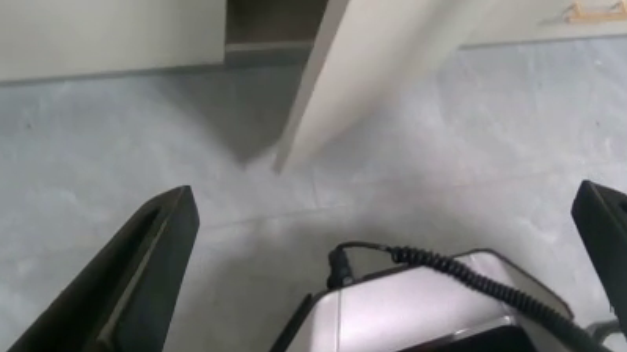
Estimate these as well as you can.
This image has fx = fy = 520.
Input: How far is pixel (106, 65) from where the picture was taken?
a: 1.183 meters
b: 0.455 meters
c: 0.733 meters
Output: c
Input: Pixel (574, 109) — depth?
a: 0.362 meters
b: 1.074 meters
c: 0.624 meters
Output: b
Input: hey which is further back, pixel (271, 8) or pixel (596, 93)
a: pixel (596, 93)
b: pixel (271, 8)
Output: a
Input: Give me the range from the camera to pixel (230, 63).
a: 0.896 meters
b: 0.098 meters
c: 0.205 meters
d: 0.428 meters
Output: a
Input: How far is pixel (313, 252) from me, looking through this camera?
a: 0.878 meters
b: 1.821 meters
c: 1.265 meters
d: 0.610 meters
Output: a
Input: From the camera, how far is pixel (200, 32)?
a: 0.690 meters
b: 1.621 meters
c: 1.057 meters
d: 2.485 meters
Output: a
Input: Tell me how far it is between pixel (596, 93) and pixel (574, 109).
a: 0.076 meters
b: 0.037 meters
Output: a
